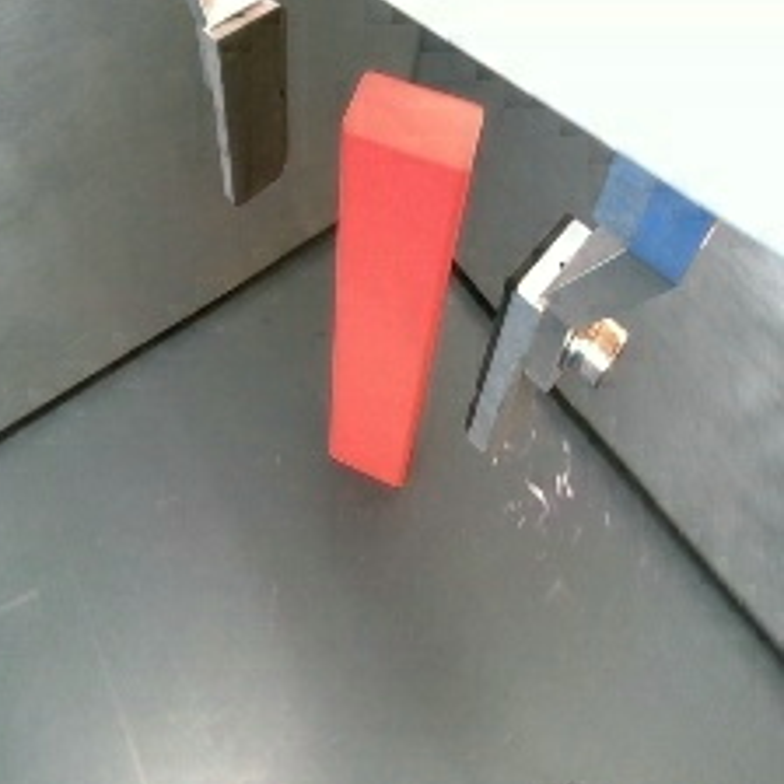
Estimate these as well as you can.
Query: Does a 4 inches opening suffice to grasp the block near [407, 152] across its width? Reply YES or NO.
Result: YES
Query: What length does the block near [407, 152] have, in inches? Round it.
Result: Taking its longest dimension, the block near [407, 152] measures about 6 inches.
Query: I'd like the distance from the camera to the block near [407, 152]. Measure in inches. Round it.
Result: The block near [407, 152] appears at a camera distance of 6 inches.
